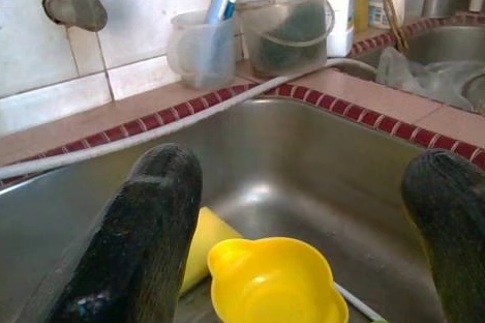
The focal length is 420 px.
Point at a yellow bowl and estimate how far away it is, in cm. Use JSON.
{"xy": [279, 305], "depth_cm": 38.5}
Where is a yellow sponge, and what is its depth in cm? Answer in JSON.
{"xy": [212, 230], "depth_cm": 46.4}
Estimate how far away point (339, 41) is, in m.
0.573
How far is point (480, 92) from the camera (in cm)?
71.3
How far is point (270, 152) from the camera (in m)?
0.517
